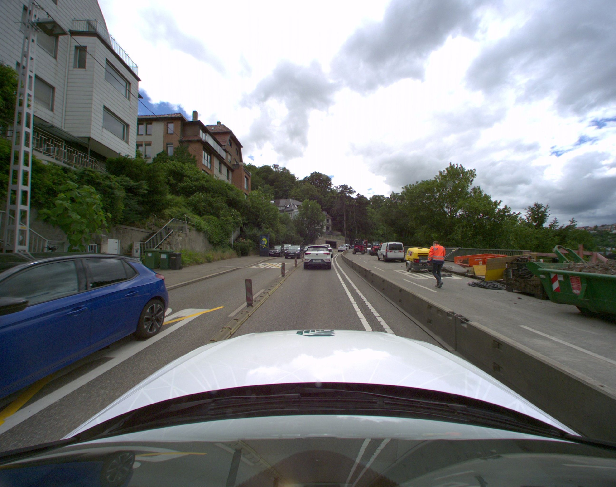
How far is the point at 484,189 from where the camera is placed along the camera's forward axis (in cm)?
2125

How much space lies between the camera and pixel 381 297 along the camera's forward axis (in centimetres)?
667

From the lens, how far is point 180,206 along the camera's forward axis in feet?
70.2

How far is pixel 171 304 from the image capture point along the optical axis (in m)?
4.44

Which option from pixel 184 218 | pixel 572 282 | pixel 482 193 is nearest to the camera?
pixel 572 282

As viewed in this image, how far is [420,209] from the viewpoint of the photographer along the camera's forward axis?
1031 inches

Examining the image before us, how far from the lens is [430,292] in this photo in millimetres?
7387

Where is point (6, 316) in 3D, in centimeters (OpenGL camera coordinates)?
(-281, -67, -212)

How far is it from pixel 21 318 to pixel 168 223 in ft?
61.6

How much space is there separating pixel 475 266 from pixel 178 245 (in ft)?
60.7

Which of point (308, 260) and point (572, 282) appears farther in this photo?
point (308, 260)

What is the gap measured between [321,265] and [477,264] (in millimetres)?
8009

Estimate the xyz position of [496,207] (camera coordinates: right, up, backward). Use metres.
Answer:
(14.95, 2.80, -18.70)

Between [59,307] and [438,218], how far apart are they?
82.4ft

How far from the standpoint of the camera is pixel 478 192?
71.9 feet

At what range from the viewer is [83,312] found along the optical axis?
108 inches

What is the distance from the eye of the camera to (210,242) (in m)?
21.9

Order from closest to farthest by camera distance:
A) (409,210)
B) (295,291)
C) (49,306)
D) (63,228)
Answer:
(49,306)
(295,291)
(63,228)
(409,210)

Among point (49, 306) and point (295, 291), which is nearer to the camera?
point (49, 306)

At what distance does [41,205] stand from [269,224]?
26.5 m

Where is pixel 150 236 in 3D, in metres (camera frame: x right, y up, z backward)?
(-10.92, 0.37, -15.54)

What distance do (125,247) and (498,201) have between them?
2697 centimetres

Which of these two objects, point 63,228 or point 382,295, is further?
point 63,228
